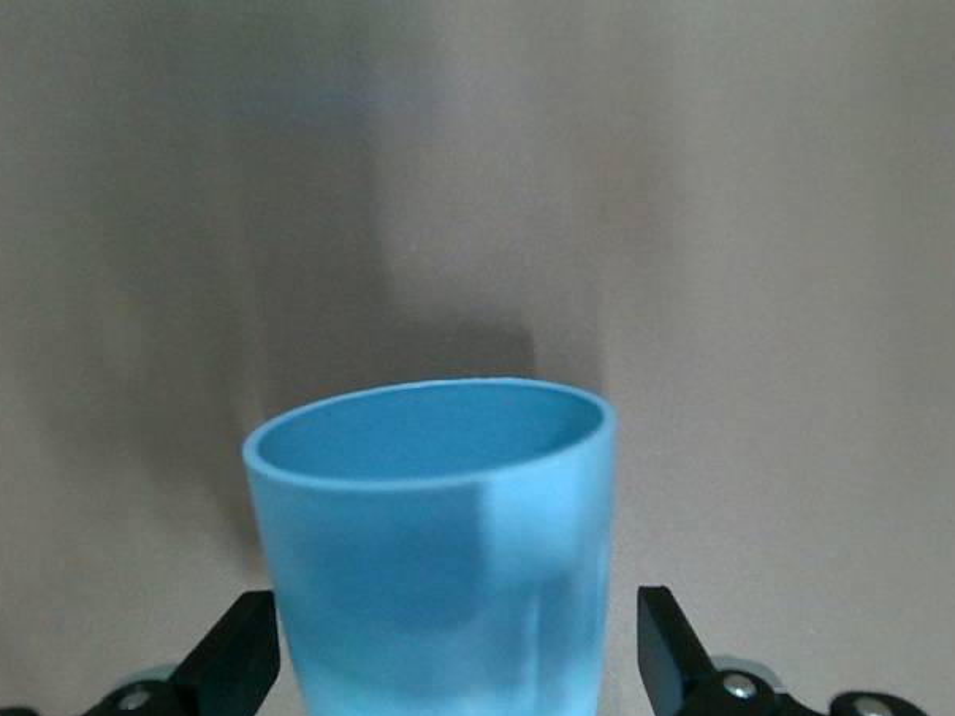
- fingertips → the cup at [434, 555]: 56 mm.
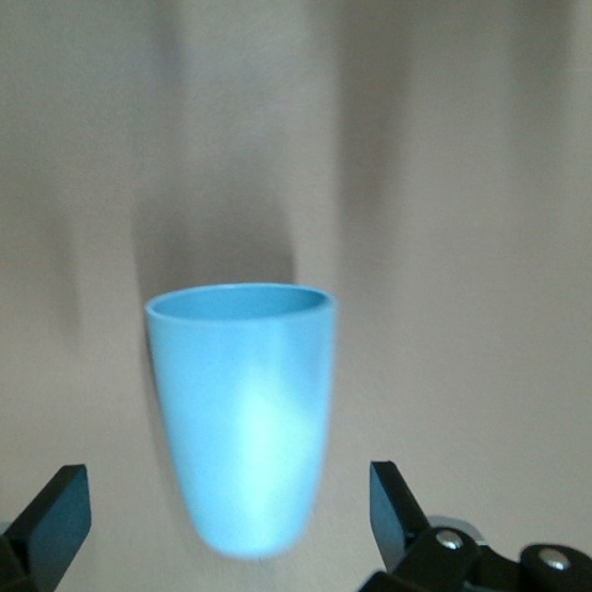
- fingertips → the cup at [239, 413]: 28 mm.
